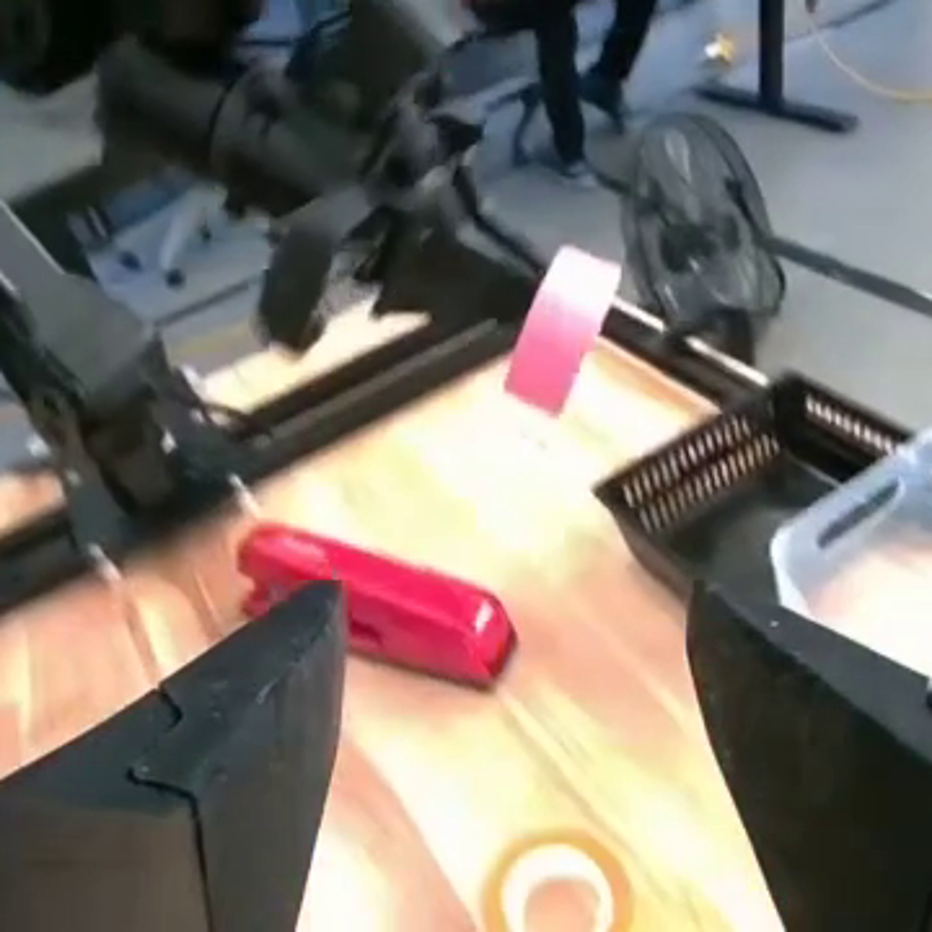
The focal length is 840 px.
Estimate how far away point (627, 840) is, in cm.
37.8
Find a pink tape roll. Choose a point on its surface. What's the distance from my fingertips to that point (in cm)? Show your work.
Where the fingertips would meet: pixel (531, 609), depth: about 10.9 cm
Pink tape roll: pixel (576, 296), depth: about 29.9 cm
Forward = object depth - fingertip depth = 29.9 - 10.9 = 19.0 cm
Right of the fingertips: about 3.4 cm
Down from the fingertips: about -8.0 cm
Straight-line distance = sqrt(forward^2 + right^2 + down^2) = sqrt(19.0^2 + 3.4^2 + (-8.0)^2) = 20.9 cm
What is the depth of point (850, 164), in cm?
275.1
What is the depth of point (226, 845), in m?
0.064
